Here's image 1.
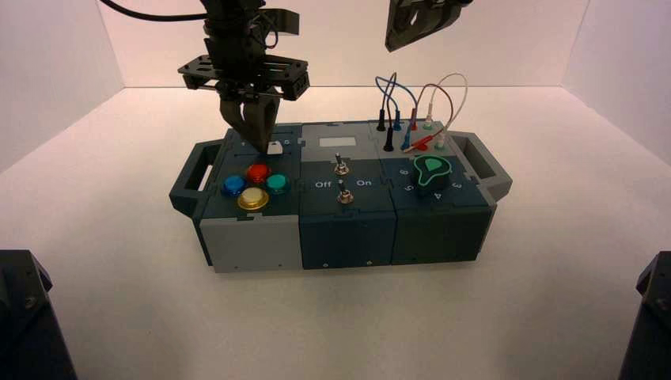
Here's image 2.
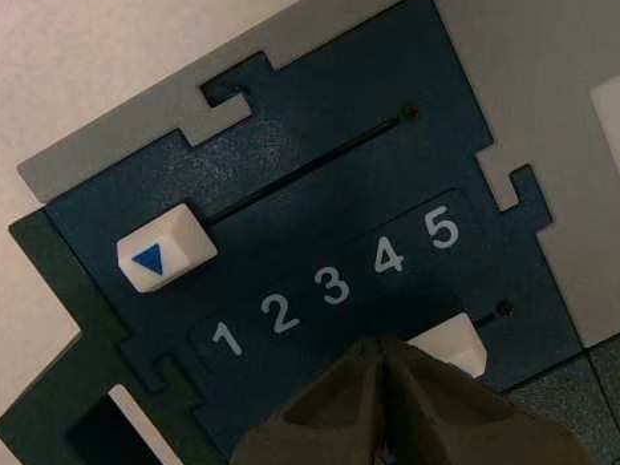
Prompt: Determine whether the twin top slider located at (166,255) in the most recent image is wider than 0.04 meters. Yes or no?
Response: No

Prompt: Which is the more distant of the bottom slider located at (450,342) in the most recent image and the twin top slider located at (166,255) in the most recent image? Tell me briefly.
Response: The bottom slider sits farther back.

